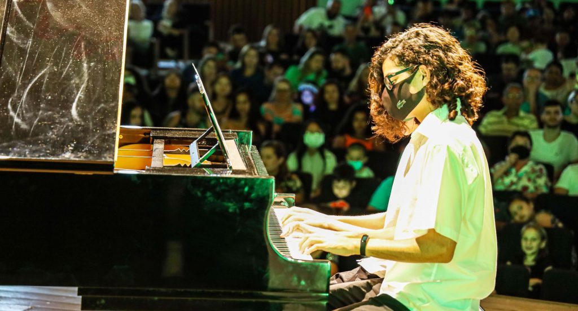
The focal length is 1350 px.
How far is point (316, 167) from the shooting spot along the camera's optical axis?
39.3 feet

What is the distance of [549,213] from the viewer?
389 inches

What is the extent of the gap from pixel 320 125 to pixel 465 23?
5.95m

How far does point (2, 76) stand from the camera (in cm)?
434

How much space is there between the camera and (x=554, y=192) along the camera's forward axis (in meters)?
11.2

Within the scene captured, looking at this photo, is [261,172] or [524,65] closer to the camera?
[261,172]

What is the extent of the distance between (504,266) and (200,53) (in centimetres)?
967

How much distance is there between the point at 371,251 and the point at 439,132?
43 centimetres

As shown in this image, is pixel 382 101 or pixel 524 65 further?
pixel 524 65

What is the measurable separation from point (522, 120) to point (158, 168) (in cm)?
947

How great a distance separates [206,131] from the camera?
5496mm

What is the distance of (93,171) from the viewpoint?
404 cm

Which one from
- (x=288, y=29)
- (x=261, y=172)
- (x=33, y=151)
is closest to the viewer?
(x=33, y=151)

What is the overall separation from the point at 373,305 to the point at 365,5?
14.5 meters

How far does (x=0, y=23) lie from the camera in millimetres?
4488

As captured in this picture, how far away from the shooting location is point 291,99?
45.3 ft

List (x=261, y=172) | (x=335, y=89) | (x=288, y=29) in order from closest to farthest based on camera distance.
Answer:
(x=261, y=172), (x=335, y=89), (x=288, y=29)

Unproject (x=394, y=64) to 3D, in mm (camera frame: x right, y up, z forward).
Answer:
(358, 310, 4574)

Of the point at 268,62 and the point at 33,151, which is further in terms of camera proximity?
the point at 268,62

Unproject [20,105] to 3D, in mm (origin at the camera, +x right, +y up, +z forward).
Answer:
(-851, 158, 4258)

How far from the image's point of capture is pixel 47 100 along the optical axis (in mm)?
4293

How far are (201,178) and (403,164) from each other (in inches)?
40.3

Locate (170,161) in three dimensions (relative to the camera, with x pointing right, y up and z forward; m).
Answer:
(-0.49, -0.03, 5.63)
